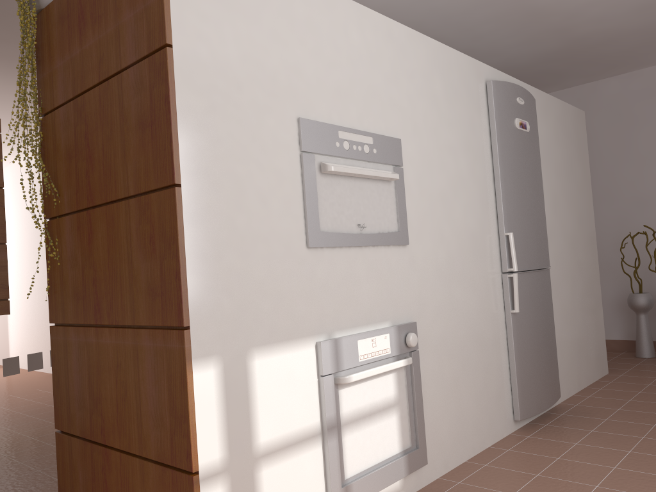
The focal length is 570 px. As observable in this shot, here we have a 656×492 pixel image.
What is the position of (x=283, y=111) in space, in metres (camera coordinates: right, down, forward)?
(-0.15, -0.46, 1.93)

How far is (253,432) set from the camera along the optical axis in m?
1.72

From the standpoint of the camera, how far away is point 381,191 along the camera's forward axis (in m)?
2.30

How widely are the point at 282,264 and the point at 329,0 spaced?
105 centimetres

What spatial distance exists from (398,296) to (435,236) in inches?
16.2

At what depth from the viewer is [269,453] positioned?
177cm

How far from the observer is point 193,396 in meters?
1.58

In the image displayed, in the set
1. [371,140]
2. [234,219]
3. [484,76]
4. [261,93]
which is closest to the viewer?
[234,219]

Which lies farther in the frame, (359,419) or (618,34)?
(618,34)

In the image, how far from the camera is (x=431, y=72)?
2.69 m

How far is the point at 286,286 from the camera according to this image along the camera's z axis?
1877 mm

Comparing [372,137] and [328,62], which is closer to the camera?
[328,62]

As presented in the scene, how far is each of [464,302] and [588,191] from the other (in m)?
2.12

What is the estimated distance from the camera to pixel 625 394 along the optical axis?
11.9 ft

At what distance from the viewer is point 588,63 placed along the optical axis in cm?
477

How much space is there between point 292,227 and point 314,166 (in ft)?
0.81

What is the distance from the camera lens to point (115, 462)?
1846 millimetres

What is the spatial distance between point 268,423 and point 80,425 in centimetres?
74

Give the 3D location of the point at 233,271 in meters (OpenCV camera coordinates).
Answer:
(-0.29, 0.08, 1.72)

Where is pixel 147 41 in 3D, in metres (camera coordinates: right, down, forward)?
(-0.53, -0.60, 1.67)

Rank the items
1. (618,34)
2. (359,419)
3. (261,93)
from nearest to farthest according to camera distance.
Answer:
(261,93) < (359,419) < (618,34)

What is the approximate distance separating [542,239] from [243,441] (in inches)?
92.6

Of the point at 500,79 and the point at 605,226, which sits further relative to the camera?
the point at 605,226
